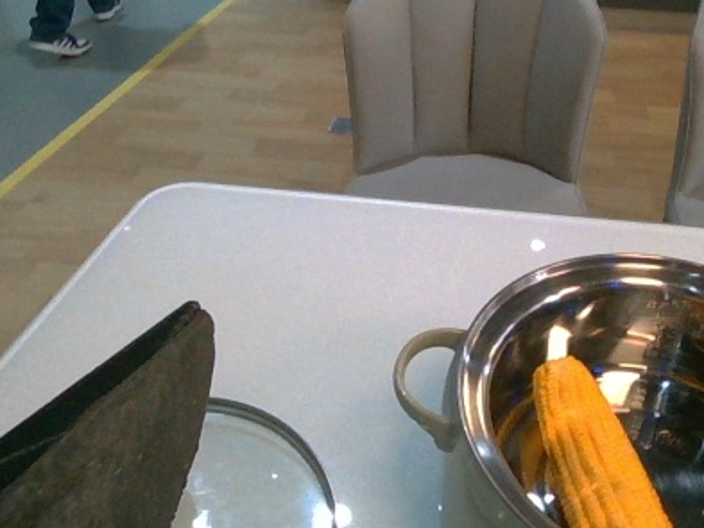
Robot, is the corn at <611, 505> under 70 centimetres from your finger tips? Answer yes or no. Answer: Yes
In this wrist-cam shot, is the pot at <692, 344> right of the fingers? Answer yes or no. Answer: Yes
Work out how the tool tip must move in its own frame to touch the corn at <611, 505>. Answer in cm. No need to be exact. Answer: Right 8 centimetres, down 26 centimetres, forward 16 centimetres
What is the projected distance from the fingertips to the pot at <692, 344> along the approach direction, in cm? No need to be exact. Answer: 27 centimetres
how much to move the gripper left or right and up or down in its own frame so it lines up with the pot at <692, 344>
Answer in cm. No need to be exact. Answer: Right 16 centimetres, down 25 centimetres
